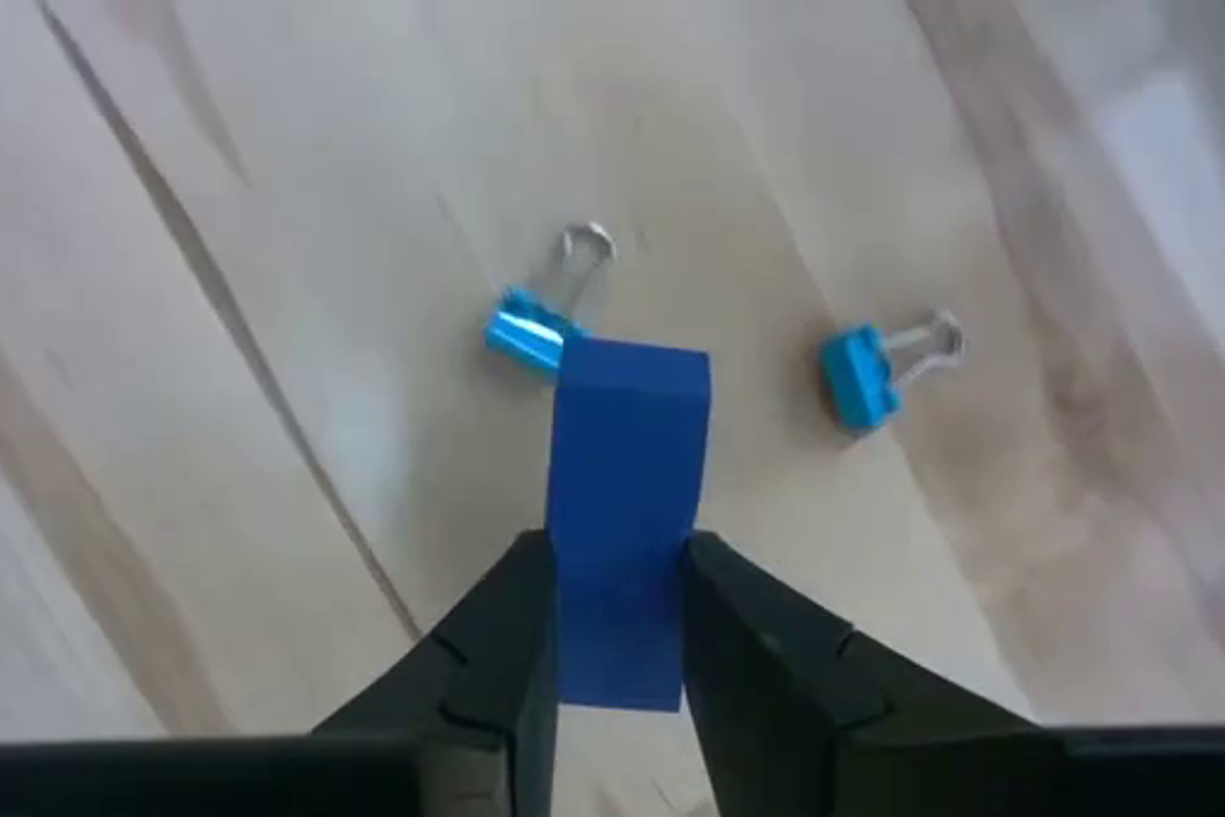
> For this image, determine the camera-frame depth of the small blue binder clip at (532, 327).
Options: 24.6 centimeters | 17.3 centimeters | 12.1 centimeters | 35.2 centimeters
12.1 centimeters
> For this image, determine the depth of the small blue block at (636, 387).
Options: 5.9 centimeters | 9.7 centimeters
9.7 centimeters
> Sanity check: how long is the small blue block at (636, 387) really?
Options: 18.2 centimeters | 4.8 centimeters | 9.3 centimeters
4.8 centimeters
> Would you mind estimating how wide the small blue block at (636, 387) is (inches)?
0.7 inches.
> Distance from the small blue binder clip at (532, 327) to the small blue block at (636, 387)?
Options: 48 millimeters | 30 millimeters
30 millimeters
